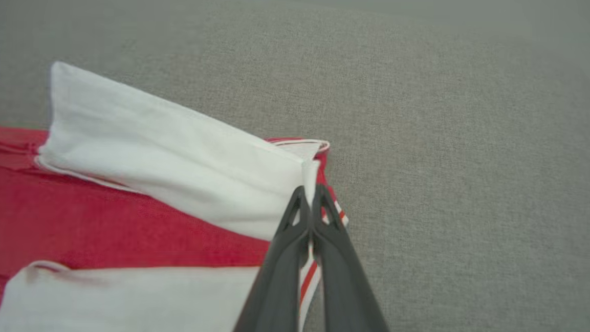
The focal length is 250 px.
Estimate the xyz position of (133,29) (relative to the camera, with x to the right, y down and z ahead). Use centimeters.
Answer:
(-15.7, -13.3, 24.5)

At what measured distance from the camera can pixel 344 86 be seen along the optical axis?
22.2 cm

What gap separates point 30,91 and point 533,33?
2.663 ft

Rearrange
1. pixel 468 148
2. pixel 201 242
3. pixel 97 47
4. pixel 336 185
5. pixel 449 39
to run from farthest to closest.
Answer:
pixel 449 39, pixel 97 47, pixel 468 148, pixel 336 185, pixel 201 242

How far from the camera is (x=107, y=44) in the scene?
0.763 feet

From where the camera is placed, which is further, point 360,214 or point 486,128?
point 486,128

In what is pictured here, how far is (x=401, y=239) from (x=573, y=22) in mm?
669

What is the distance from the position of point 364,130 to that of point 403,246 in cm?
9.1

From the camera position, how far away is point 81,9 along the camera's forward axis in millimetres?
262

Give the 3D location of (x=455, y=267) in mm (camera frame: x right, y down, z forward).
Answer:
(103, 65, 156)

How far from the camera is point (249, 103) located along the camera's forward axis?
0.206 metres

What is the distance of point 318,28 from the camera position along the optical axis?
26.2 centimetres

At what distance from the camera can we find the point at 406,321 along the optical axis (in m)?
0.142

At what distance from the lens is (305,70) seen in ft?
0.749

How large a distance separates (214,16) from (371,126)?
0.655 ft

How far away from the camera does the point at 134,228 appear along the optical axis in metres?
0.157

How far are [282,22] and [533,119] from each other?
25.9 cm

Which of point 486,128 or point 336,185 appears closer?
point 336,185

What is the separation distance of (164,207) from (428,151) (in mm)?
195

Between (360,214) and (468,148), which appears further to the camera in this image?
(468,148)

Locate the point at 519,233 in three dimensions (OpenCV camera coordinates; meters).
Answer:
(0.157, 0.047, 0.168)

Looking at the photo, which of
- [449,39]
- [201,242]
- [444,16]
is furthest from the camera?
[444,16]

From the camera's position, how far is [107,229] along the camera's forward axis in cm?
15.5
